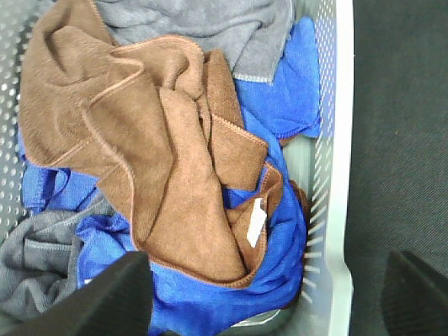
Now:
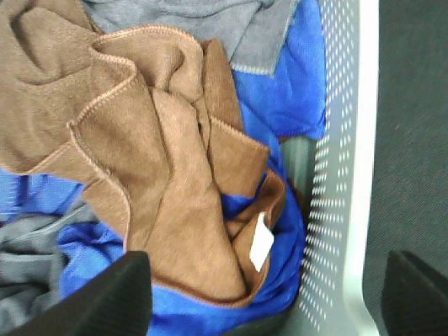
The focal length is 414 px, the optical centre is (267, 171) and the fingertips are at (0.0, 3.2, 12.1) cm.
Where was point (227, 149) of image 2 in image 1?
[227, 143]
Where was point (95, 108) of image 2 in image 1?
[106, 96]
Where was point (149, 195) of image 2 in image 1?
[152, 175]
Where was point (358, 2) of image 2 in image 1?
[335, 15]
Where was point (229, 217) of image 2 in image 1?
[230, 207]
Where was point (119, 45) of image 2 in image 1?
[134, 55]
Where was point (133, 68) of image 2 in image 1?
[141, 66]
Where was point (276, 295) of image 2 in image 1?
[279, 285]
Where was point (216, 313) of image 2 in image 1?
[222, 302]
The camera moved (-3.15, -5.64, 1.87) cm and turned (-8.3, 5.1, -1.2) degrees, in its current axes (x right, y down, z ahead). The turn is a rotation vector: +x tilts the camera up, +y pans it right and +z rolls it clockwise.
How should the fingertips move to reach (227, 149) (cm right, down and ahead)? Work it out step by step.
Same point in image 1: (227, 143)
Lens distortion: small
Without the rotation = (227, 143) rotated by (8.3, -5.1, 1.2) degrees = (189, 80)
Disparity in y = 80 - 149 = -69 px
Pixels from centre = 80 - 171 = -91 px
Depth = (focal length * move down - pixels from centre * move ahead) / disparity = (414 * (-5.64) - (-91) * 1.87) / (-69) = (-2334.96 - (-170.17)) / (-69) = -2164.79 / (-69) = 31.4 cm
Right of the camera = (x - centre x) * depth / focal length = (227 - 267) * 31.4 / 414 = -3.0 cm
Down from the camera = (y - centre y) * depth / focal length = (149 - 171) * 31.4 / 414 = -1.7 cm
Offset = (right, down, depth) - fingertips = (-3.0, -1.7, 31.4) - (0.0, 3.2, 12.1) = (-3.0, -4.9, 19.3) cm
If I closed now, would that point be between the fingertips? no
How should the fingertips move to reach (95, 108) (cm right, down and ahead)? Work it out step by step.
Same point in image 1: (106, 96)
Lens distortion: small
Without the rotation = (106, 96) rotated by (8.3, -5.1, 1.2) degrees = (57, 23)
Disparity in y = 23 - 108 = -85 px
Pixels from centre = 23 - 171 = -148 px
Depth = (focal length * move down - pixels from centre * move ahead) / disparity = (414 * (-5.64) - (-148) * 1.87) / (-85) = (-2334.96 - (-276.76)) / (-85) = -2058.2 / (-85) = 24.2 cm
Right of the camera = (x - centre x) * depth / focal length = (95 - 267) * 24.2 / 414 = -10.1 cm
Down from the camera = (y - centre y) * depth / focal length = (108 - 171) * 24.2 / 414 = -3.7 cm
Offset = (right, down, depth) - fingertips = (-10.1, -3.7, 24.2) - (0.0, 3.2, 12.1) = (-10.1, -6.9, 12.1) cm
If I closed now, would that point be between the fingertips? no
